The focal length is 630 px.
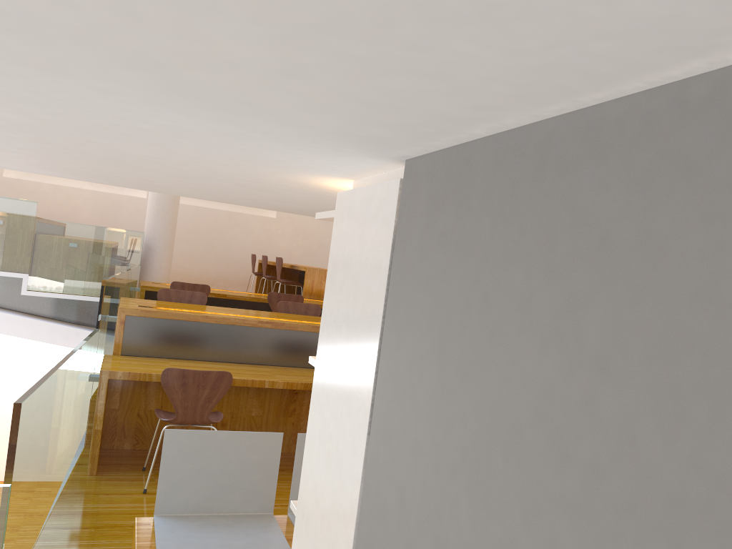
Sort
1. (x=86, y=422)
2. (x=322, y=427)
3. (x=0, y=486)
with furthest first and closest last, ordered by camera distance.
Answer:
(x=86, y=422)
(x=0, y=486)
(x=322, y=427)

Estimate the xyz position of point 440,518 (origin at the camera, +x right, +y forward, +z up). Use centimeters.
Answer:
(9, 79, -31)

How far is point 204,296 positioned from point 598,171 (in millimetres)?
4816

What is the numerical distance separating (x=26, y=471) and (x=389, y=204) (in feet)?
6.59

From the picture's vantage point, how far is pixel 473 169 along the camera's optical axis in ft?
2.68

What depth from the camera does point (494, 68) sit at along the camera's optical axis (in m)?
0.54

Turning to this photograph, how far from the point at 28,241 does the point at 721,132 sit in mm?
7238

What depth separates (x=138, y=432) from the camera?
4.15 m

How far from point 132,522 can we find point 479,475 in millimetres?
2839

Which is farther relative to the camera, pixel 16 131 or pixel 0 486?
pixel 0 486

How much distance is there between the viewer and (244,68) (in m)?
0.64

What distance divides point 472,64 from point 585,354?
28cm

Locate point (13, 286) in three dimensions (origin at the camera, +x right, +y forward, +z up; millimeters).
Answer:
(-3787, 6805, -127)

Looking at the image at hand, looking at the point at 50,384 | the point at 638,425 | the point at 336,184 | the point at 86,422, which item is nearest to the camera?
the point at 638,425

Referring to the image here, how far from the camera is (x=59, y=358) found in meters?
10.3

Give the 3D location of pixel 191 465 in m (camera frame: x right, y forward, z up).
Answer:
(-0.67, 2.43, -0.73)

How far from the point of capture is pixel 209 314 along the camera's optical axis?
14.3 ft

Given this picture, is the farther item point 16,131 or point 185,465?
point 185,465

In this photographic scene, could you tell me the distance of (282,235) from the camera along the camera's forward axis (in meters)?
11.4

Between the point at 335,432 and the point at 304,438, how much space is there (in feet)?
4.71

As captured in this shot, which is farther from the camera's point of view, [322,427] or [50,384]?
[50,384]

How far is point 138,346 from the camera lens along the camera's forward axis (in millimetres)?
4167

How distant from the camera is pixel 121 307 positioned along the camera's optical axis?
13.5 ft
